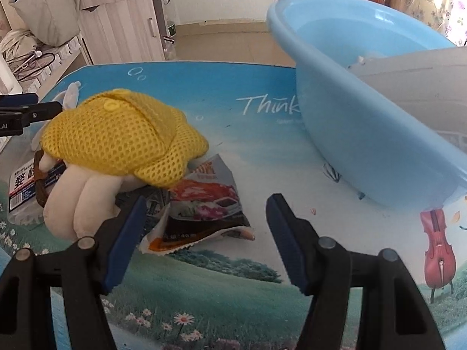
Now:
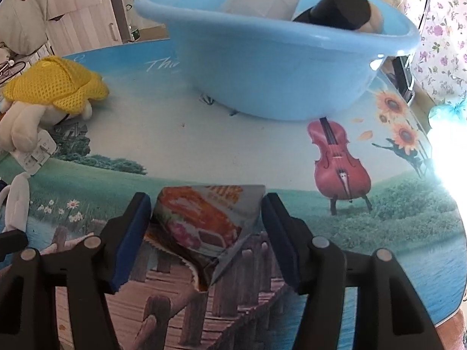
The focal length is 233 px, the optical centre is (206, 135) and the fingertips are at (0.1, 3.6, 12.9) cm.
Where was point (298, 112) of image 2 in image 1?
[417, 206]
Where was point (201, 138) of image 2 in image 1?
[336, 232]
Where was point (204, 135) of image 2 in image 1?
[338, 227]
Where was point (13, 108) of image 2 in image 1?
[68, 176]
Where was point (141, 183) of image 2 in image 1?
[277, 294]
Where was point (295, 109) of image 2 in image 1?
[416, 204]
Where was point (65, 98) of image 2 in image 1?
[154, 165]
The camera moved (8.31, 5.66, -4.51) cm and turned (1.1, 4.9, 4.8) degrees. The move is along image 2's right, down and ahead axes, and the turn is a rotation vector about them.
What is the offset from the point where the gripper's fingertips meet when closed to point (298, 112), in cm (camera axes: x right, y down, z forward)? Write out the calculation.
In image 1: (417, 206)
Lens distortion: too large to triangulate
Depth ~ 15.8 cm
Right of the camera ~ 6.7 cm
Down from the camera ~ -1.7 cm
Offset = (right, down, depth) - fingertips = (6.7, -1.7, 15.8) - (0.1, 3.6, 12.9) = (6.6, -5.3, 2.9) cm
Between the fingers? no
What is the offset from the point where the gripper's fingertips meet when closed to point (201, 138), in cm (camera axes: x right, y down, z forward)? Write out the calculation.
In image 1: (336, 232)
Lens distortion: too large to triangulate
Depth ~ 17.6 cm
Right of the camera = (x - centre x) * depth / focal length = (201 - 206) * 17.6 / 233 = -0.4 cm
Down from the camera = (y - centre y) * depth / focal length = (138 - 135) * 17.6 / 233 = 0.2 cm
Offset = (right, down, depth) - fingertips = (-0.4, 0.2, 17.6) - (0.1, 3.6, 12.9) = (-0.5, -3.4, 4.7) cm
Between the fingers? no
